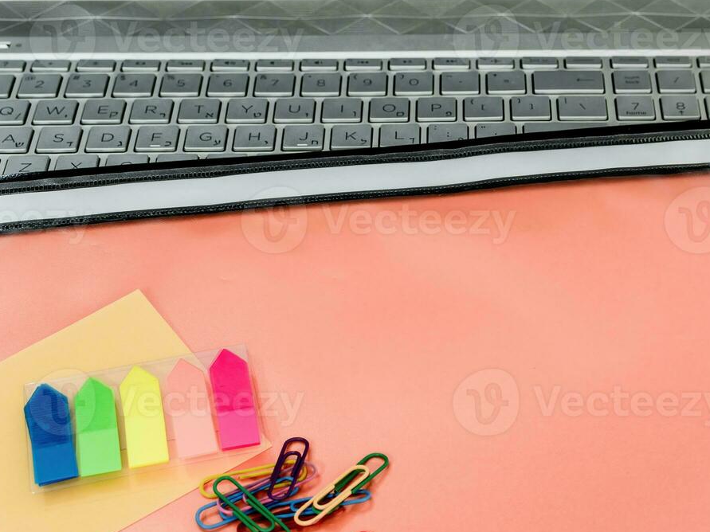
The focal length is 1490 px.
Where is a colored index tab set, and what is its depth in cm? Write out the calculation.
Position in the image: (142, 416)
Edges: (29, 438), (254, 396)
Size in the image = sqrt((254 - 29)^2 + (438 - 396)^2) = 229 px
Actual size ≈ 6.7 cm
Depth = focal length * actual size / size in the image = 1490 * 6.7 / 229 = 43.6 cm
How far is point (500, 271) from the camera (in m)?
0.480
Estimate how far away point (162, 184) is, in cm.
49.9
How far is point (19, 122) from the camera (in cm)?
53.9
